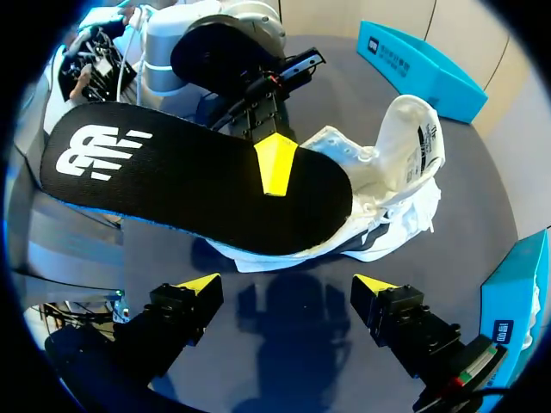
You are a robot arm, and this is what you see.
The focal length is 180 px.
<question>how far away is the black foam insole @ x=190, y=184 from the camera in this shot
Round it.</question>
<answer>8 centimetres</answer>
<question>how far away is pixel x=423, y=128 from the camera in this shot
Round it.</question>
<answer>8 centimetres</answer>
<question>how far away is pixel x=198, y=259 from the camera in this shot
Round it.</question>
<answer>22 centimetres</answer>
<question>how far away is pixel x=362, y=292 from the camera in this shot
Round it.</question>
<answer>9 centimetres</answer>
